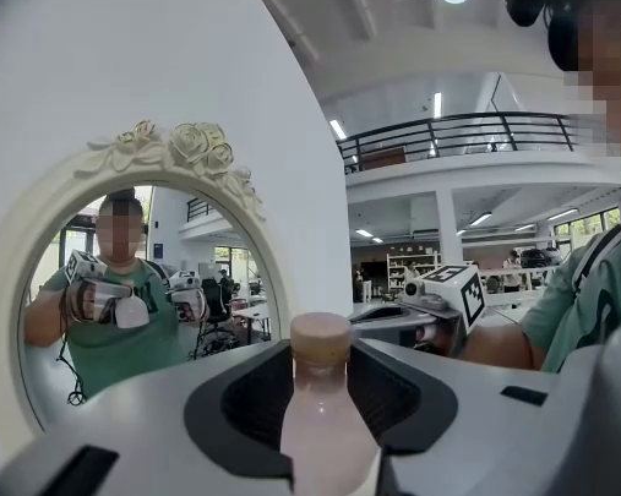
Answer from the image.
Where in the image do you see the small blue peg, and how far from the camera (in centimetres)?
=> This photo doesn't show any small blue peg.
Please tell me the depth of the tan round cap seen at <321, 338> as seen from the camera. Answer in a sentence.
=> Relative to the camera, the tan round cap seen at <321, 338> sits at a depth of 9.7 cm.
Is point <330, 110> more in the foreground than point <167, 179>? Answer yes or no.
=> No.
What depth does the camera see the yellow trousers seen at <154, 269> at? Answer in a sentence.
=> I don't see the yellow trousers anywhere in the frame.
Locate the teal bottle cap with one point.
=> I can't find the teal bottle cap in this picture.
